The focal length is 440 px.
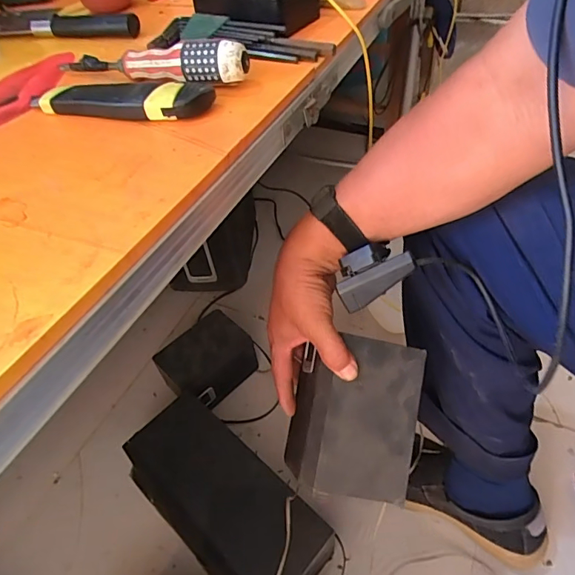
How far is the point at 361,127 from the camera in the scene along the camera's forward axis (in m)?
1.341

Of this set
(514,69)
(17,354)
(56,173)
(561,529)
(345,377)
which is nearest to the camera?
(17,354)

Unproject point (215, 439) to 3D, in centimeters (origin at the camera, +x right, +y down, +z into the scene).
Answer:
(-10.0, 20.9, 60.8)

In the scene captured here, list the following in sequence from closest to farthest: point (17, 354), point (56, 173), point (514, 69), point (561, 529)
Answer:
point (17, 354) < point (514, 69) < point (56, 173) < point (561, 529)

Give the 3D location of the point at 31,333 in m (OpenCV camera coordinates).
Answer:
(-0.119, 0.021, 0.204)

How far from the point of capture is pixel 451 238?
1.234 ft

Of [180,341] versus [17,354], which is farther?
[180,341]

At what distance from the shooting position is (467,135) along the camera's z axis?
0.977 ft

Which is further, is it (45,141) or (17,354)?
(45,141)

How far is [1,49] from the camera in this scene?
1.550 ft

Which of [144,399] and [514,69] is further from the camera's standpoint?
[144,399]

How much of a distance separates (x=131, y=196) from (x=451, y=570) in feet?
1.977

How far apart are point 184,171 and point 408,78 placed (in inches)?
30.66

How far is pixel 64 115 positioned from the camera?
1.164 feet

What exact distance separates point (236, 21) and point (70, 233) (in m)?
0.287

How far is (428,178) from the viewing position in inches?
12.77

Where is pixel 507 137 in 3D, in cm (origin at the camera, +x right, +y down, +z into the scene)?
(14.6, -10.0, 29.2)

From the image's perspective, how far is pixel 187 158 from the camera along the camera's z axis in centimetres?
30.3

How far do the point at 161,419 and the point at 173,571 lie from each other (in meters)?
0.201

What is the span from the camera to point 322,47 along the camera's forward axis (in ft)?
1.313

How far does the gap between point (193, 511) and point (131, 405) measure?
10.69 inches

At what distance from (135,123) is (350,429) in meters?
0.312

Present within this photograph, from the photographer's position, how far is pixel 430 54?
2.943 ft
